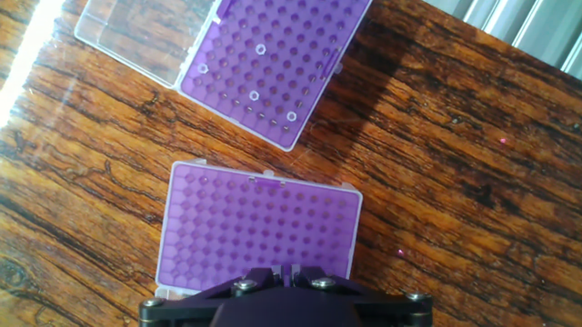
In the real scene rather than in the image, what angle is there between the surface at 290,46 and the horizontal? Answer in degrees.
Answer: Approx. 1 degree
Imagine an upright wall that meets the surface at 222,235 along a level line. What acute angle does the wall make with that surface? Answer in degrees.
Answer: Approx. 51 degrees
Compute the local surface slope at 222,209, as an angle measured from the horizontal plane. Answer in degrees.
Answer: Approx. 15 degrees
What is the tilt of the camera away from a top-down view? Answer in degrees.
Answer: Approx. 5 degrees
